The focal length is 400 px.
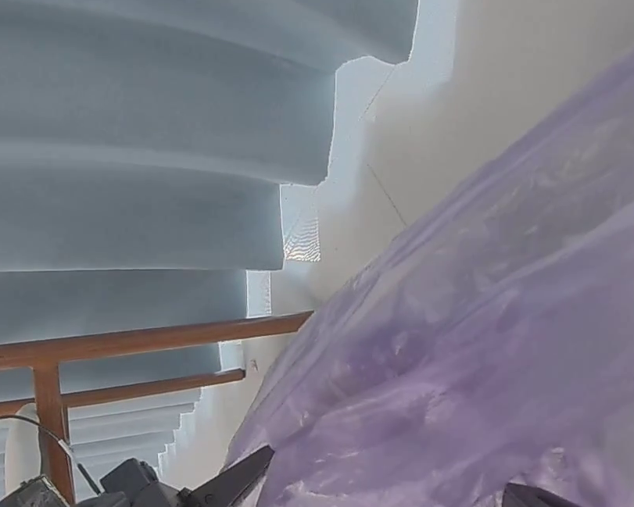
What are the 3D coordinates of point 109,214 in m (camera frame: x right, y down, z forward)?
(-0.275, -0.056, 0.506)

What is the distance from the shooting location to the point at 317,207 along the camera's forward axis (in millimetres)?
641

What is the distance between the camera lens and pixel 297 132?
519mm

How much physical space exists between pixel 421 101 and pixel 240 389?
0.688 metres

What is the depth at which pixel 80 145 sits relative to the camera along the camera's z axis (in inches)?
14.71

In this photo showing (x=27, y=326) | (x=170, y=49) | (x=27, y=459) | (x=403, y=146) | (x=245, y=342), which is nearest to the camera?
(x=27, y=459)

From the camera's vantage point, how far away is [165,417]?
3.544ft

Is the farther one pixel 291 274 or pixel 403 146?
pixel 291 274

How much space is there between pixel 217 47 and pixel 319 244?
32.0cm

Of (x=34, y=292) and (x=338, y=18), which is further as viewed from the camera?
(x=34, y=292)

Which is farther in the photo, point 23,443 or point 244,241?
point 244,241

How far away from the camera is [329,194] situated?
2.014 ft

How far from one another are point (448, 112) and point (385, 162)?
10.9 cm

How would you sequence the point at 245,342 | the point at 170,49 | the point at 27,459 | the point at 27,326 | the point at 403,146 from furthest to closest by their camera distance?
the point at 245,342, the point at 27,326, the point at 403,146, the point at 170,49, the point at 27,459

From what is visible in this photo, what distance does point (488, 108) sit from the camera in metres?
0.383

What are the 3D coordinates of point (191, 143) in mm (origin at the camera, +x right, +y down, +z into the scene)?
(-139, -125, 441)

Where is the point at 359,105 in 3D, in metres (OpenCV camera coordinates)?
(0.059, -0.205, 0.549)

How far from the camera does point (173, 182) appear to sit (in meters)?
0.546

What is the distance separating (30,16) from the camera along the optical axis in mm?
318

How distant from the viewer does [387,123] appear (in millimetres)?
507

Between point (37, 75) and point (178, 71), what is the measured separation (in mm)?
146

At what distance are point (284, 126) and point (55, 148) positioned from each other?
0.877 feet

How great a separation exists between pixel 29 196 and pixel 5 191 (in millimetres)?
30
